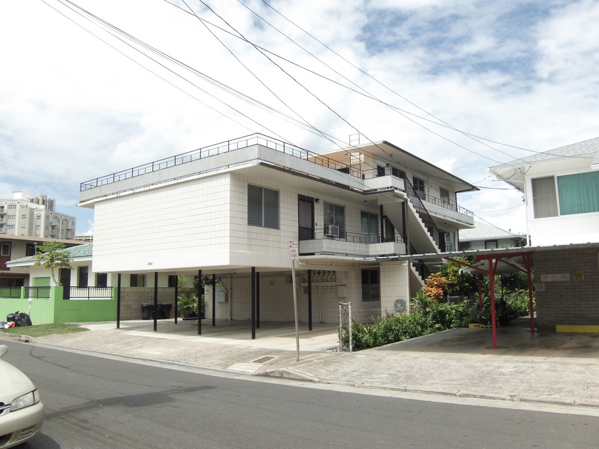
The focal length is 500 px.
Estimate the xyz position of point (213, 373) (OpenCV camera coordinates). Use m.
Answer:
(-2.29, 4.00, 13.27)

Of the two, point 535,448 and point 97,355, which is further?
point 97,355

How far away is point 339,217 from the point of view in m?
24.6

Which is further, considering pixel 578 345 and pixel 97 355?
pixel 97 355

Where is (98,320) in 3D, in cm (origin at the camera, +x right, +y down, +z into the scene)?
(-1157, 552, 2862)

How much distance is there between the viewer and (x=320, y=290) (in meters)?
25.2

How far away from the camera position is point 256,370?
13.2 m

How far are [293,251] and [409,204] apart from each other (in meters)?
13.6

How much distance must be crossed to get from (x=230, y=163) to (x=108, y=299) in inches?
622

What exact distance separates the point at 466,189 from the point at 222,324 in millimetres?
22735

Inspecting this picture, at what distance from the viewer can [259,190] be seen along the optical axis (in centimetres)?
1973

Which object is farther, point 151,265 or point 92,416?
point 151,265

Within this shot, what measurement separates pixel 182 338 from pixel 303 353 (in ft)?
22.6

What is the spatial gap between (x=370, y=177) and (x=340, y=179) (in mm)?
5355

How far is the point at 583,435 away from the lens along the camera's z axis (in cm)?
667

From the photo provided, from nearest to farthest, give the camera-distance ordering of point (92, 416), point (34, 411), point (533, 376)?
1. point (34, 411)
2. point (92, 416)
3. point (533, 376)

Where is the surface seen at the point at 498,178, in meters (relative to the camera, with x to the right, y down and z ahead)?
(6.51, -1.50, 16.20)

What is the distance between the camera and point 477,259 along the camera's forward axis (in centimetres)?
2431

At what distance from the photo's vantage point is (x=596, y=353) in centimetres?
1246

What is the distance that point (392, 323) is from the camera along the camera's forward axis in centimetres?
1703

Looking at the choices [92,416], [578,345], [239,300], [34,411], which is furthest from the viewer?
[239,300]

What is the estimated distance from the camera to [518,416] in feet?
25.8

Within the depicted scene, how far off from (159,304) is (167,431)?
26.3 metres
